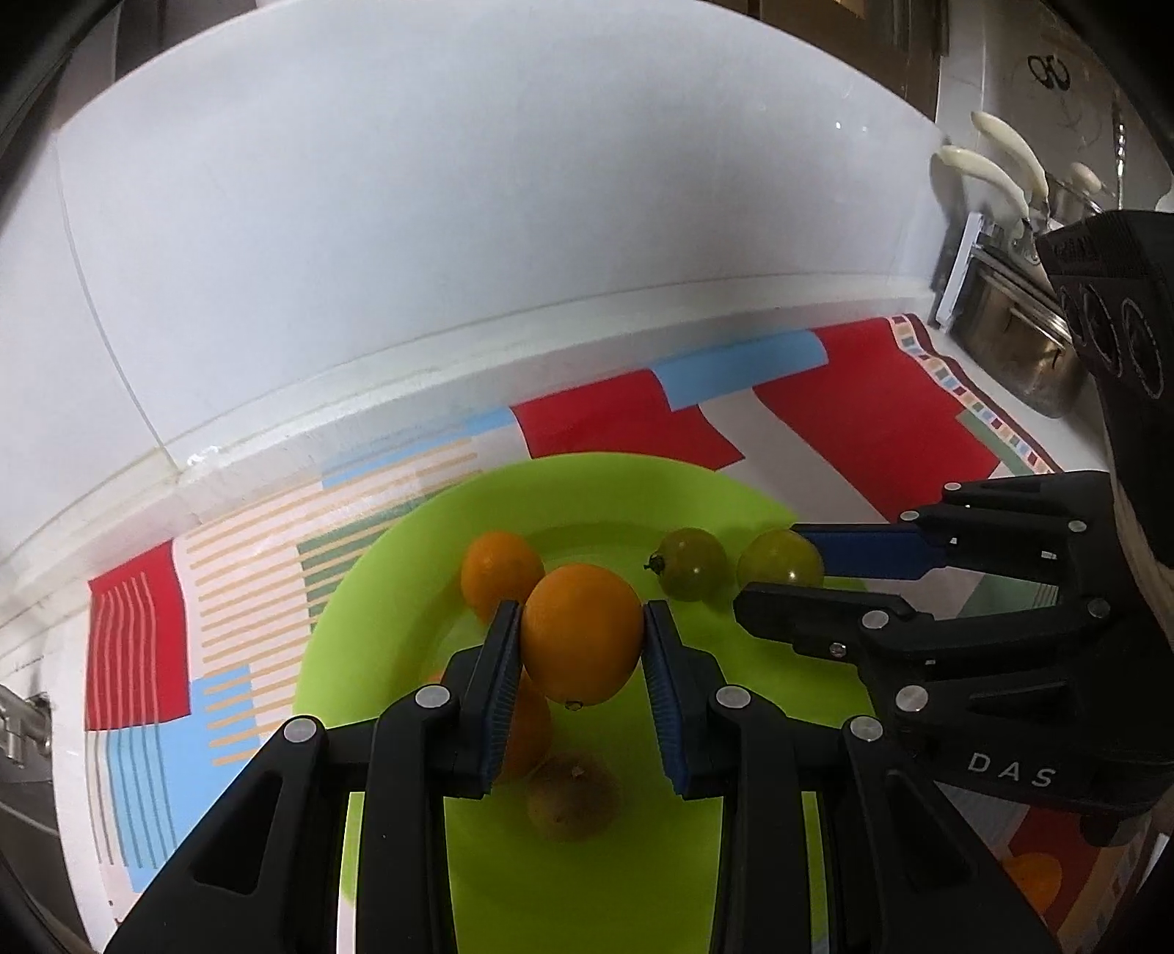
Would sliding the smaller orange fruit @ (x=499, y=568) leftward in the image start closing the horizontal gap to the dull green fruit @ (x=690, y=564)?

No

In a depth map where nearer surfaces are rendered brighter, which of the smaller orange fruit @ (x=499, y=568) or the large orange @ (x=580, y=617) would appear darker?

The smaller orange fruit

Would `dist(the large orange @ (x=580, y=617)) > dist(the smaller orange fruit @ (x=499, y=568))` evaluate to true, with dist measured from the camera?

No

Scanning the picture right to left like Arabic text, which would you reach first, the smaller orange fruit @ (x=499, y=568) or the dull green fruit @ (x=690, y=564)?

The dull green fruit

